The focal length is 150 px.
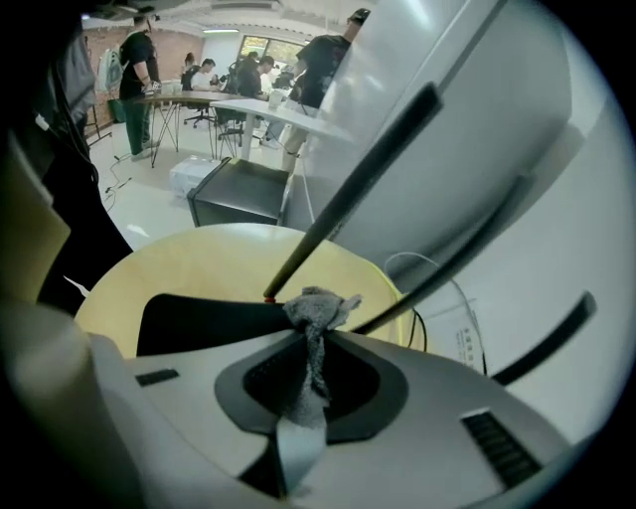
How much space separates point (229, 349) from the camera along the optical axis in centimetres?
6.6

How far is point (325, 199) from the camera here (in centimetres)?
31.1

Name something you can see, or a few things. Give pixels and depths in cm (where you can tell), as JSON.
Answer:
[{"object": "cloth", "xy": [318, 307], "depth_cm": 10.2}, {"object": "router", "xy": [194, 322]}, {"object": "antenna", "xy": [347, 184], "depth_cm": 6.2}]

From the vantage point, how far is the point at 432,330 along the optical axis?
0.953ft

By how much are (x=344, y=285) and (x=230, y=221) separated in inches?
22.18

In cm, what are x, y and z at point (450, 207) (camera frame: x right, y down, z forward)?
(36.7, -12.6, 32.2)

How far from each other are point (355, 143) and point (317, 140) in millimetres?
299

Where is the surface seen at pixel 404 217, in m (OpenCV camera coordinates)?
(0.223, -0.091, 0.344)

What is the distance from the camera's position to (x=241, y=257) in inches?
7.82

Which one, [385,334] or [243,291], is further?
[385,334]

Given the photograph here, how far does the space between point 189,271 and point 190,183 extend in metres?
1.165

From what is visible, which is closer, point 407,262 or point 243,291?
point 243,291

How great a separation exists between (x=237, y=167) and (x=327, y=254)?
0.757 meters

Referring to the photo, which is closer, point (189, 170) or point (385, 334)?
point (385, 334)

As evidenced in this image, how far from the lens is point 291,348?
80 millimetres

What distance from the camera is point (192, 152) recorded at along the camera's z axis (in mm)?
1239

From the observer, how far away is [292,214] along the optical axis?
1.915 feet

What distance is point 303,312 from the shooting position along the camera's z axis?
0.101 metres
